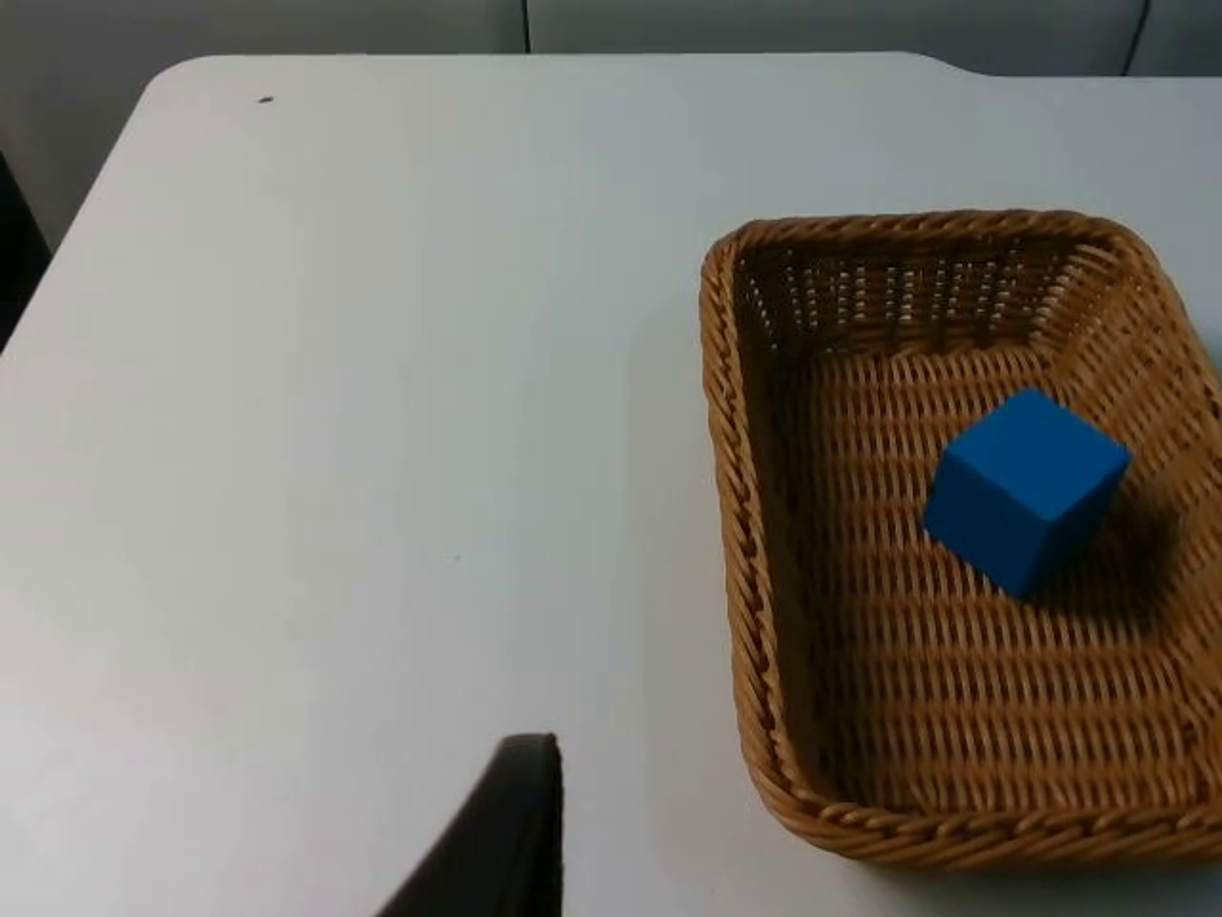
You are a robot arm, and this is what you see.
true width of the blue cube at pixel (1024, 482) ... 6.9cm
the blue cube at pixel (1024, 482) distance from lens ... 43.2cm
